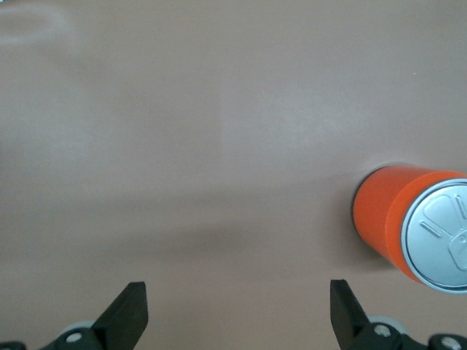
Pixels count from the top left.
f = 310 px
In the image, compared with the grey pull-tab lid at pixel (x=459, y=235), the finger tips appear lower.
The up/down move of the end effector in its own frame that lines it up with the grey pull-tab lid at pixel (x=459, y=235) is 6.0 centimeters down.
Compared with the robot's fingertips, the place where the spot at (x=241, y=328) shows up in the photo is lower.
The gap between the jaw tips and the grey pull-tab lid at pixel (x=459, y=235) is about 39.4 centimeters.
